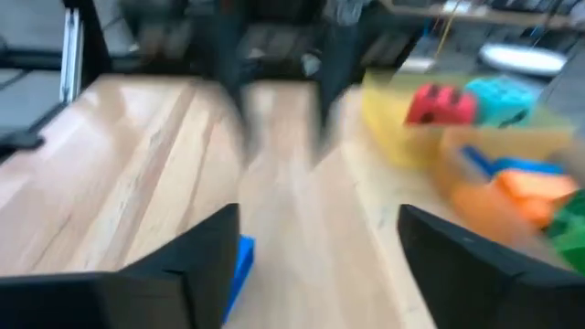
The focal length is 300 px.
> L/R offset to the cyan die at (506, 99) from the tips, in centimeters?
Should be 28.4 cm to the right.
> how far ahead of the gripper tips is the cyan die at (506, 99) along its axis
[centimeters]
32.0 cm ahead.
